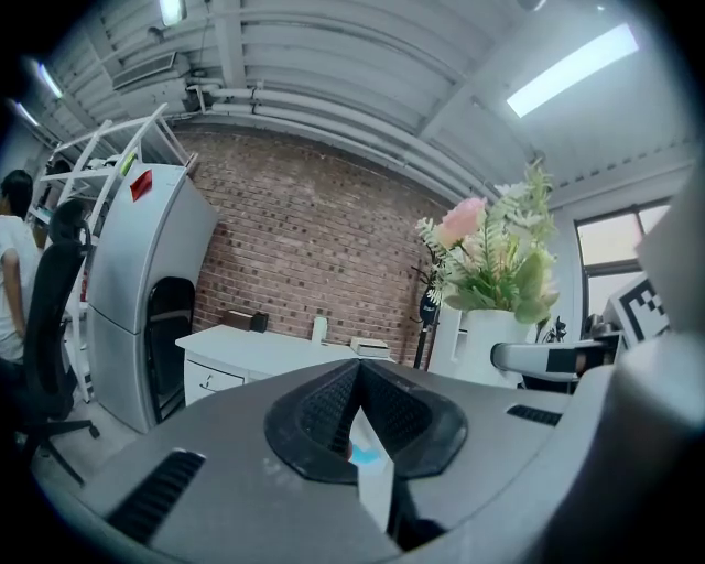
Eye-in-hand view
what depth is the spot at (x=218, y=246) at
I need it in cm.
105.8 cm

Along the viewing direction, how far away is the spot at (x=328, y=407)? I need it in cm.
7.2 cm

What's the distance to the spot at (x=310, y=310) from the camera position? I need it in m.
1.242 m

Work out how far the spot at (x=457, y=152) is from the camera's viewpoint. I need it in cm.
144.6 cm

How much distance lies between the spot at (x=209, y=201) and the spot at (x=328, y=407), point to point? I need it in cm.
169.5 cm

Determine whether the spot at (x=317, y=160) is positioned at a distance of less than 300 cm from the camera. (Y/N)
Y

